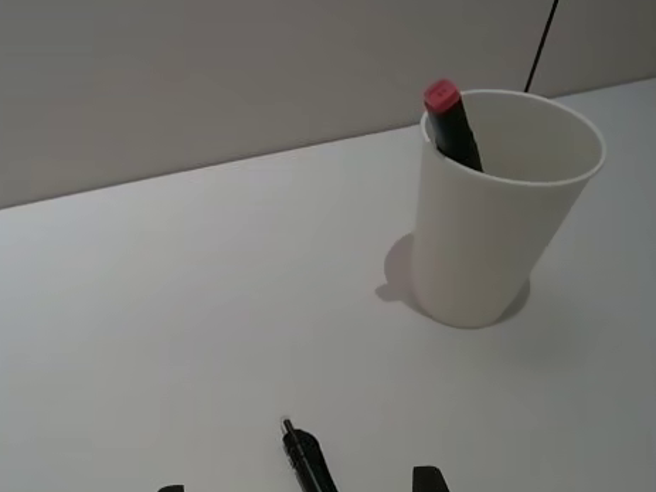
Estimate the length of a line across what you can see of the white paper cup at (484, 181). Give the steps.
Real span ≈ 12.2 cm
Opposite edges: (414, 291), (540, 96)
Span in the image = √((540 − 414)² + (291 − 96)²) = 232 px
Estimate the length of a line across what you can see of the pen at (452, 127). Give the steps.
Real span ≈ 1.4 cm
Opposite edges: (435, 133), (467, 123)
Span in the image = √((467 − 435)² + (133 − 123)²) = 34 px
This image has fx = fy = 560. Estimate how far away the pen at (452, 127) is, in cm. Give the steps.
Distance = focal length × real span / span in the image = 560 × 1.4 / 34 = 23.1 cm
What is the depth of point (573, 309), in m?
0.34
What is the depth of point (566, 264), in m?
0.37
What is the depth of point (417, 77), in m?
0.46
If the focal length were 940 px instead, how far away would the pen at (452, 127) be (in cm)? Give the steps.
Distance = focal length × real span / span in the image = 940 × 1.4 / 34 = 38.7 cm
